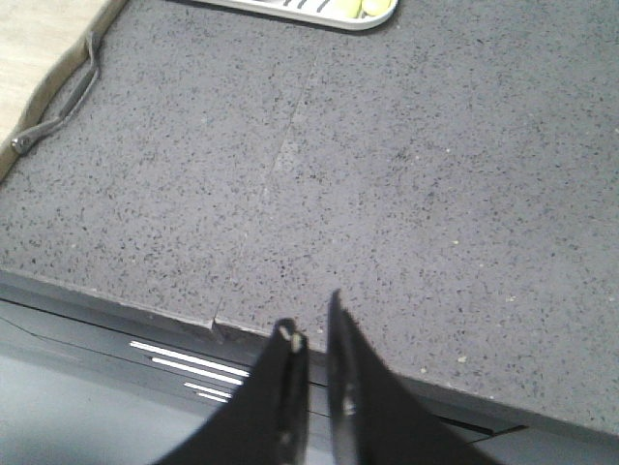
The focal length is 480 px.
the point at 401,423 depth estimate: 0.070 meters
the point at 521,189 depth estimate: 0.315 meters
the point at 285,139 depth estimate: 0.336 meters
the point at 40,155 depth estimate: 0.335 meters
the point at 406,370 depth estimate: 0.260 meters
the point at 331,371 depth estimate: 0.118 meters
